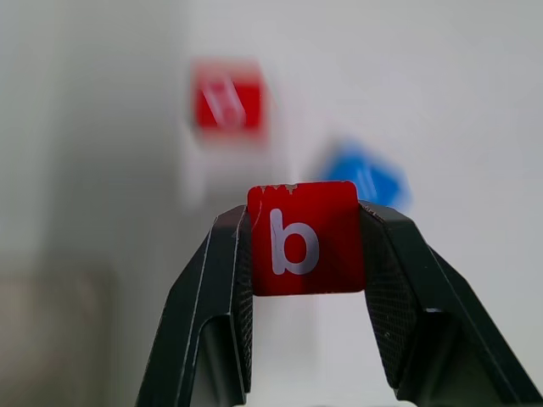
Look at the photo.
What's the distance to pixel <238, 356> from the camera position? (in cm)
6.6 cm from the camera.
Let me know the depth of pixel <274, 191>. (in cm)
I'd estimate 9.8 cm.
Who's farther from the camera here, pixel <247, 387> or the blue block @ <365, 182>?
The blue block @ <365, 182>, it's more distant.
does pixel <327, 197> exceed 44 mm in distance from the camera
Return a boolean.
true
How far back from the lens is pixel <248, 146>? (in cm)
It's about 16.8 cm away.
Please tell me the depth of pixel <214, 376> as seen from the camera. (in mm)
The camera is 64 mm from pixel <214, 376>.
